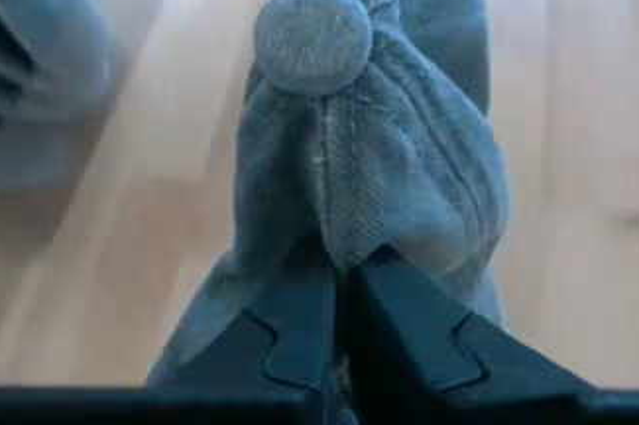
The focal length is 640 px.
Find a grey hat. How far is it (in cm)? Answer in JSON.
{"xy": [376, 119], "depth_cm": 10.4}
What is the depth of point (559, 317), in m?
0.301
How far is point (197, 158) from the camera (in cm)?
38.4
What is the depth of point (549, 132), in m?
0.347
